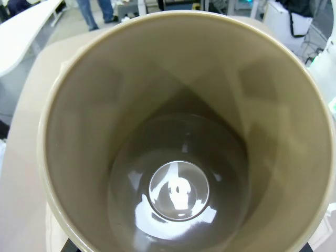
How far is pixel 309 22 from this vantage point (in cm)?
137.0

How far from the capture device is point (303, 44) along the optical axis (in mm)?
1710

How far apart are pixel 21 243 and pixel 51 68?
1.108ft

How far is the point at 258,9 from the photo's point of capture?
212.5cm

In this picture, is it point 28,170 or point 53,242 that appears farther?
point 28,170

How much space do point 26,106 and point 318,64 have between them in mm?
728

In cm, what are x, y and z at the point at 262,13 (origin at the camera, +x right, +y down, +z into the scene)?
(137.1, -166.2, 215.8)

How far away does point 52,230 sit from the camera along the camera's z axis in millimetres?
187

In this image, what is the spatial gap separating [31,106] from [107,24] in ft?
7.099

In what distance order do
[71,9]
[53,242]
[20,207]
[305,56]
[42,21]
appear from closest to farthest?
1. [53,242]
2. [20,207]
3. [42,21]
4. [305,56]
5. [71,9]

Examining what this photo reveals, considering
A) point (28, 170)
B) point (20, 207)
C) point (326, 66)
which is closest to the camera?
point (20, 207)

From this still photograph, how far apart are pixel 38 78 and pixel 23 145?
16.4 cm

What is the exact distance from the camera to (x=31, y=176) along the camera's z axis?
223 mm

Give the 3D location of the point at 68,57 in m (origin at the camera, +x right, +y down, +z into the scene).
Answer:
(-0.215, -0.154, 0.356)

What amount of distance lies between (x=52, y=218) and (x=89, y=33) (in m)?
0.411

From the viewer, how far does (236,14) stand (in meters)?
2.221

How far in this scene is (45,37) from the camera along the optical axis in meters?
2.137

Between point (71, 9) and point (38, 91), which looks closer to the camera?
point (38, 91)

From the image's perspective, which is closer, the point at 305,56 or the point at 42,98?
the point at 42,98

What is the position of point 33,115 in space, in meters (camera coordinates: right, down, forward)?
(-0.237, -0.023, 0.279)

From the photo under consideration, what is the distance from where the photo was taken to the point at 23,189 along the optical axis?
21.2 centimetres

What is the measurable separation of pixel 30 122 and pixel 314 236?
470mm

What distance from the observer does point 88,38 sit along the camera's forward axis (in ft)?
1.279
